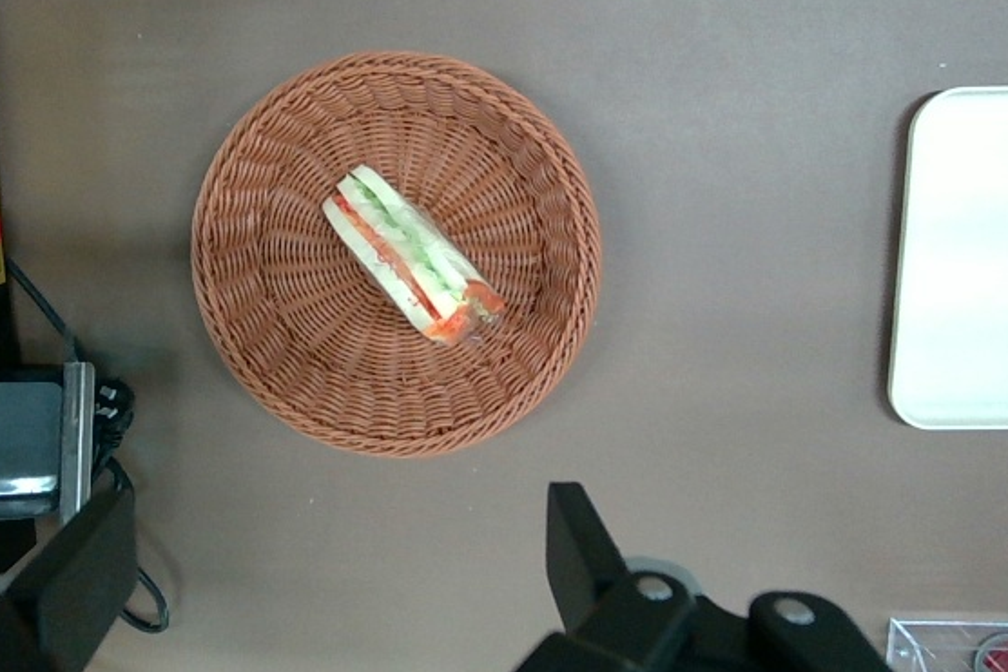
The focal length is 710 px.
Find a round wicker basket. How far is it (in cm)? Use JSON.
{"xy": [278, 352], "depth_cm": 54.3}
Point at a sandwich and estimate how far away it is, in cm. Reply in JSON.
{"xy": [414, 258], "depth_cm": 45.1}
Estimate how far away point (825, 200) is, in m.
0.536
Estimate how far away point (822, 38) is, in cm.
51.8
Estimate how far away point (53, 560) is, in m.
0.114
